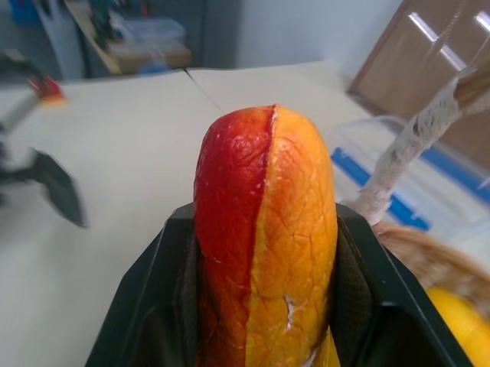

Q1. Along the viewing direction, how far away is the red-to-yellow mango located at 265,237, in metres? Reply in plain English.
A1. I'd say 0.060 m.

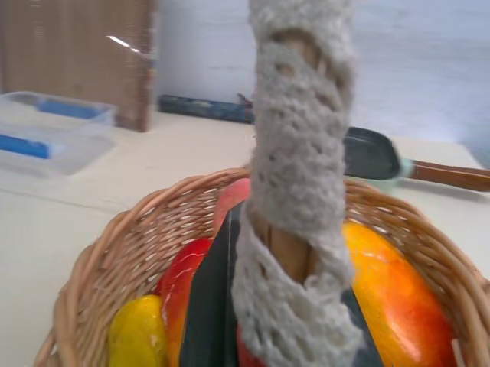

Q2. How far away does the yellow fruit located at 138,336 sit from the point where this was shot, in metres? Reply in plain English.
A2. Somewhere near 0.145 m.

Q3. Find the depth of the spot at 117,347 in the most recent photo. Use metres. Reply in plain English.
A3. I'd say 0.146 m.

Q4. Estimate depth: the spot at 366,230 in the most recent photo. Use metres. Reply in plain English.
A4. It's 0.167 m away.

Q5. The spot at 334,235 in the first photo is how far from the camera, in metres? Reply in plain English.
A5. I'd estimate 0.069 m.

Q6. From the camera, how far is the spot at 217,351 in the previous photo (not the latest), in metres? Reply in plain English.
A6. 0.064 m from the camera.

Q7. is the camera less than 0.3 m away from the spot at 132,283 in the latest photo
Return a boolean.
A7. True

